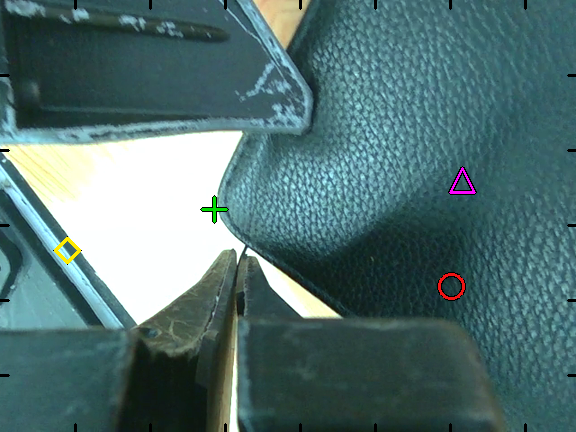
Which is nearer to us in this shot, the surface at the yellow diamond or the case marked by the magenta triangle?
The case marked by the magenta triangle.
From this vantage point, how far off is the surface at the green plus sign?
About 6.6 inches.
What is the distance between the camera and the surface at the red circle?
About 5.0 inches.
